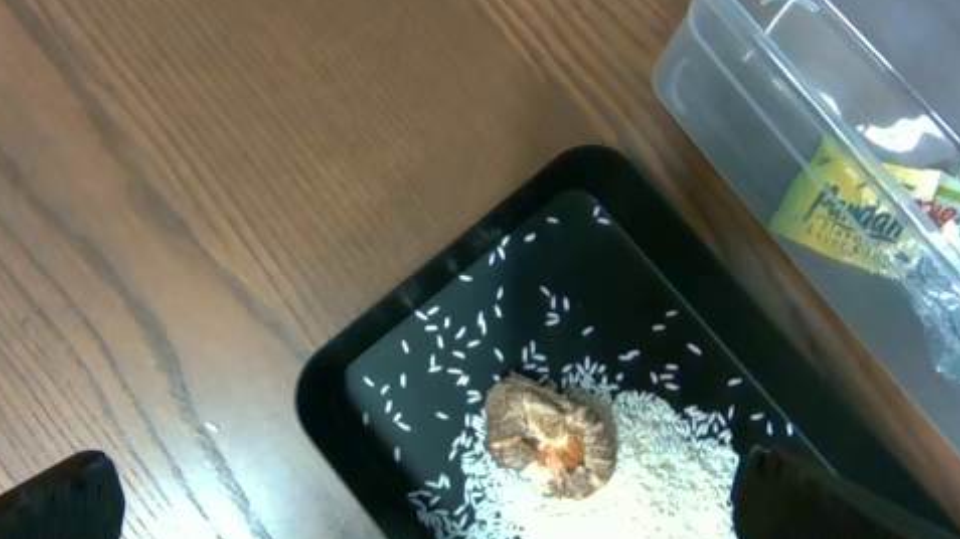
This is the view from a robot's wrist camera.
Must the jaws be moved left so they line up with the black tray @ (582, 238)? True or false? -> False.
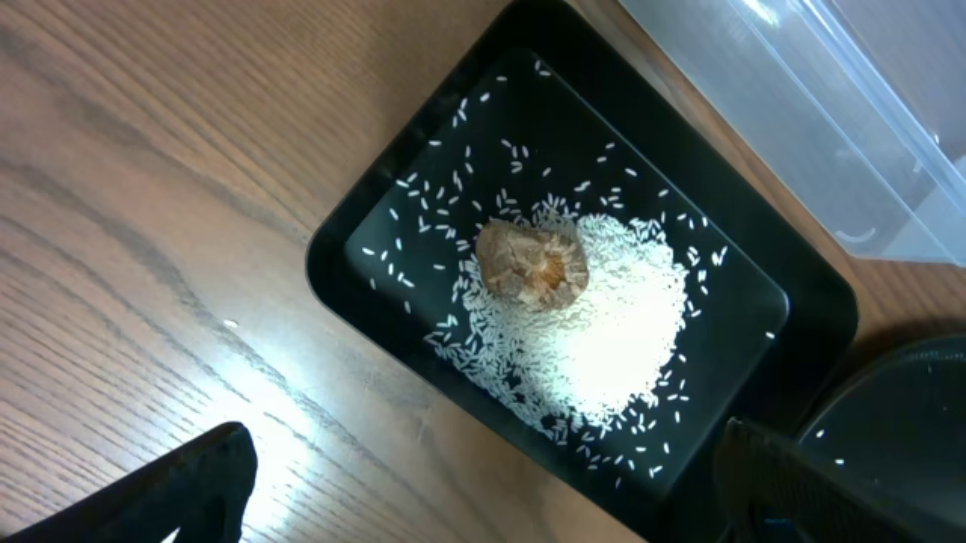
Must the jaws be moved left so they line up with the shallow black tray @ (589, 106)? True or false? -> False.
